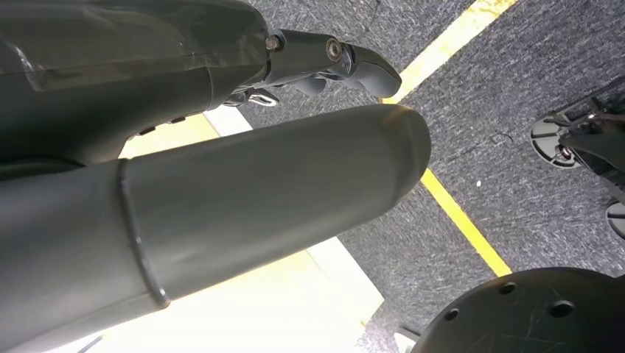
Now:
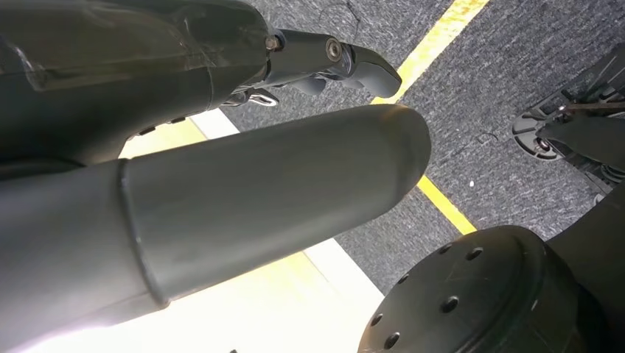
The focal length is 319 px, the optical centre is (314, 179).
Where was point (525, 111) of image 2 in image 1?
[548, 115]
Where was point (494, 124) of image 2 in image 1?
[512, 125]
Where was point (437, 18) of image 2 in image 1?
[465, 8]
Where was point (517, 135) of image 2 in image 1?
[535, 139]
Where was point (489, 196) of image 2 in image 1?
[495, 198]
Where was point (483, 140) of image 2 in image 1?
[497, 141]
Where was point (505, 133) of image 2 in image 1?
[522, 135]
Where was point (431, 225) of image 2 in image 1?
[430, 221]
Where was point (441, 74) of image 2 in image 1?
[462, 68]
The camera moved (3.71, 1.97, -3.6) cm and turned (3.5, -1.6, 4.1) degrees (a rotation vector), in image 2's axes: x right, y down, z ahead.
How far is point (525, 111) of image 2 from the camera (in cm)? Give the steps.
In image 1: (548, 115)
Lens distortion: small
With the camera's turn undone = (548, 115) rotated by (-3.5, 1.6, -4.1) degrees = (554, 117)
Disparity in x = 554 - 525 = 29 px
Pixels from centre = 554 - 314 = 240 px
Depth = (focal length · move right - pixels from centre · move ahead) / disparity = (319 · 3.71 - 240 · (-3.6)) / 29 = (1183.49 - (-864)) / 29 = 2047.49 / 29 = 70.6 cm
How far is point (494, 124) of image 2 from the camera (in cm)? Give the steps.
In image 1: (512, 125)
Lens distortion: small
With the camera's turn undone = (512, 125) rotated by (-3.5, 1.6, -4.1) degrees = (519, 130)
Disparity in x = 519 - 494 = 25 px
Pixels from centre = 519 - 314 = 205 px
Depth = (focal length · move right - pixels from centre · move ahead) / disparity = (319 · 3.71 - 205 · (-3.6)) / 25 = (1183.49 - (-738)) / 25 = 1921.49 / 25 = 76.9 cm
